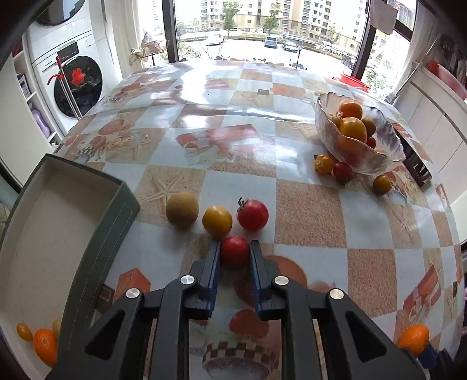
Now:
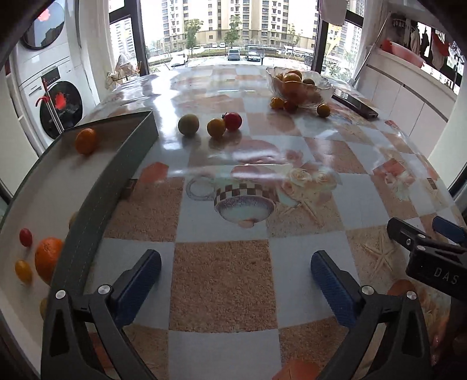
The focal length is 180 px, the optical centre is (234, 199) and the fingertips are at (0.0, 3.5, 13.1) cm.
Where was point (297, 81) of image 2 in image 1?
[363, 141]
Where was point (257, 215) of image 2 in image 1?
out of view
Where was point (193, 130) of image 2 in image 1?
[187, 223]
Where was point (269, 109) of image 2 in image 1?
[312, 173]
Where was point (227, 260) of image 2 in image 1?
out of view
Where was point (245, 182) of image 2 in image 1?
[245, 341]
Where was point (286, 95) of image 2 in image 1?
[341, 152]
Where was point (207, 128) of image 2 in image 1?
[205, 226]
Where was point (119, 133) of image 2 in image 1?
[95, 188]
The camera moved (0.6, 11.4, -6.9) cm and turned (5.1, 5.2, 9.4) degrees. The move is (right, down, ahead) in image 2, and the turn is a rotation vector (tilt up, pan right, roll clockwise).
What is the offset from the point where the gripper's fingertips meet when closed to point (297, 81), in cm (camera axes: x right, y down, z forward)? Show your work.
In image 1: (363, 141)
Lens distortion: too large to triangulate
Depth by eye ≈ 20.9 cm
Right of the camera ≈ 9.1 cm
Down from the camera ≈ -17.0 cm
From the fingertips = (right, down, depth) − fingertips = (9.1, -17.0, 20.9) − (0.0, 3.5, 13.1) = (9.1, -20.5, 7.8) cm
Is that point where the fingertips would close? no
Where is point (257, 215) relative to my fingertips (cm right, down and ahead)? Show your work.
In image 1: out of view, so can't triangulate
Depth by eye ≈ 13.3 cm
Right of the camera = (x − centre x) × depth / focal length = (257 − 234) × 13.3 / 180 = 1.7 cm
Down from the camera = (y − centre y) × depth / focal length = (215 − 199) × 13.3 / 180 = 1.2 cm
From the fingertips = (right, down, depth) − fingertips = (1.7, 1.2, 13.3) − (0.0, 3.5, 13.1) = (1.7, -2.3, 0.2) cm
Is that point where the fingertips would close? no
